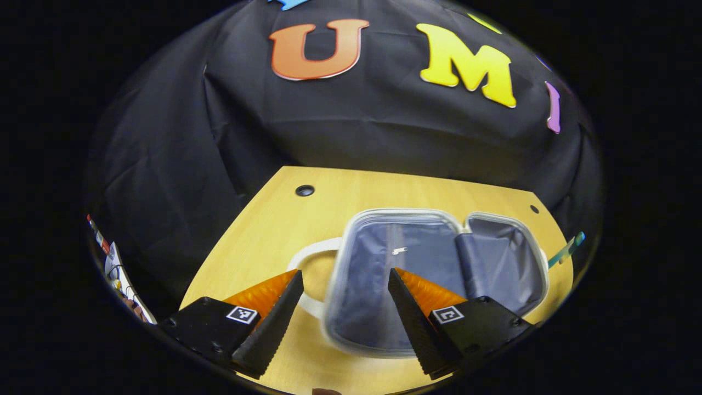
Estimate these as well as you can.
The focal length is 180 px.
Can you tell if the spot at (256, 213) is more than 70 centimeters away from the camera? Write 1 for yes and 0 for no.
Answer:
0
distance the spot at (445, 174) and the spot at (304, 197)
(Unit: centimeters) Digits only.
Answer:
45.4
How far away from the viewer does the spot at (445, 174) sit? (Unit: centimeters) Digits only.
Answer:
51.7
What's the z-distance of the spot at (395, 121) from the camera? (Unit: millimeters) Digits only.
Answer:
432
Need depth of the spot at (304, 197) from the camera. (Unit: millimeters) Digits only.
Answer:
401
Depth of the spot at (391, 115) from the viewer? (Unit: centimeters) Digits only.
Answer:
42.2
